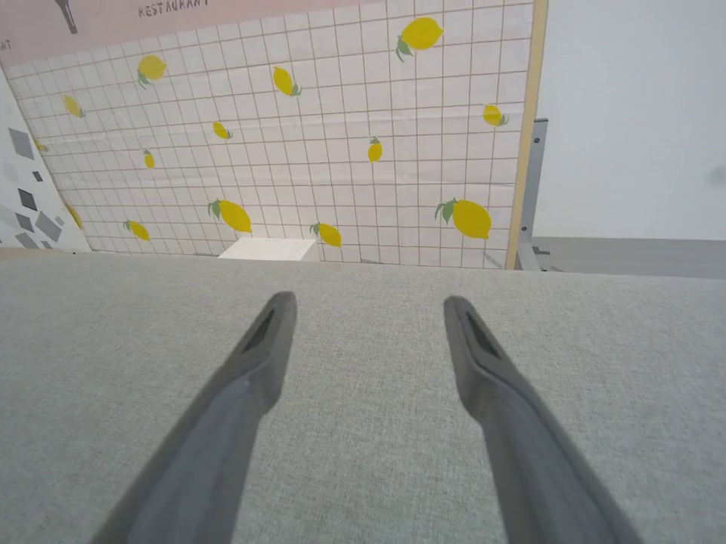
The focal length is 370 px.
Question: Which of the white box at (268, 249) and pixel (298, 28) is the camera farther from? Answer in a sentence.
Answer: Of the white box at (268, 249) and pixel (298, 28), the one sitting further away is the white box at (268, 249).

Question: Give me the range from the camera to the lemon-patterned tiled panel at (296, 152). Answer in a sentence.
Answer: From the lens, the lemon-patterned tiled panel at (296, 152) is about 33.1 inches away.

Question: If you measured straight from the lemon-patterned tiled panel at (296, 152) to the white box at (268, 249) with a ruler, what would you get? Answer in a sentence.
Answer: The lemon-patterned tiled panel at (296, 152) and the white box at (268, 249) are 9.7 inches apart.

